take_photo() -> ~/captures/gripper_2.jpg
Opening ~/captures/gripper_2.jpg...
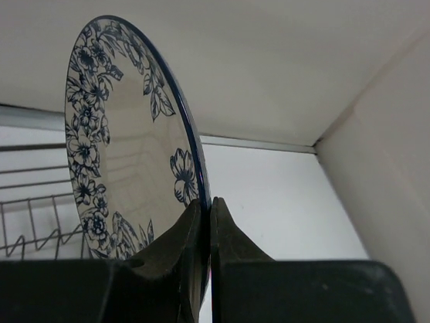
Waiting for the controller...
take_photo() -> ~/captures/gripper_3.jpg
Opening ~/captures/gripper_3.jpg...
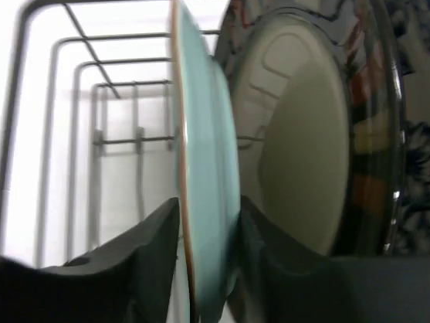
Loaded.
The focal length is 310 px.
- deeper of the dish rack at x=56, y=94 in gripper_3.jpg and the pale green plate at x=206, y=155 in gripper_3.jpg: dish rack
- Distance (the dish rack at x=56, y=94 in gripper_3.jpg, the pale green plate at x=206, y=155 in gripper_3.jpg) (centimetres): 28.1
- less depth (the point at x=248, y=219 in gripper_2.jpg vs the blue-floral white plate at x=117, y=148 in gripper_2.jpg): blue-floral white plate at x=117, y=148 in gripper_2.jpg
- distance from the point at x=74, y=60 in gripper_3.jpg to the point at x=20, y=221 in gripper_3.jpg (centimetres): 17.8
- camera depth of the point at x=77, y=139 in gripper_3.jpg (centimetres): 30.9
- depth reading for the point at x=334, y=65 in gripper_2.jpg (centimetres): 65.1
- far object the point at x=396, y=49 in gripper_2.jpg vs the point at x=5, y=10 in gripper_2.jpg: point at x=396, y=49 in gripper_2.jpg
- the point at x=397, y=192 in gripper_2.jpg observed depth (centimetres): 68.1
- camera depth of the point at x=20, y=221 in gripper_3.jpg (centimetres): 28.1
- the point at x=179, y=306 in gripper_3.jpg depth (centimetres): 26.0
